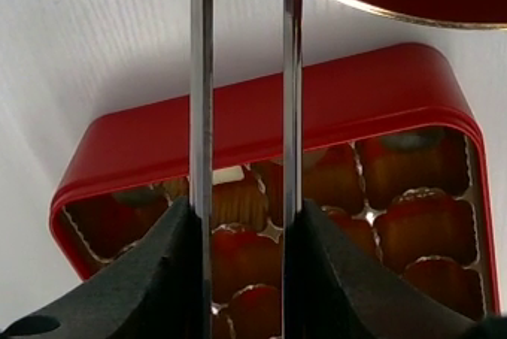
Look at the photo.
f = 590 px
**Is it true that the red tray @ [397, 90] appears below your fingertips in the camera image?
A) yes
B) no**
B) no

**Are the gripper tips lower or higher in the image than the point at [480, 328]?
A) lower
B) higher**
B) higher

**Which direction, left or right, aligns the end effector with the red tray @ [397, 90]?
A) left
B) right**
B) right

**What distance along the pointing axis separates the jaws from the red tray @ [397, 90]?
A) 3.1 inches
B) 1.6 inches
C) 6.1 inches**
A) 3.1 inches

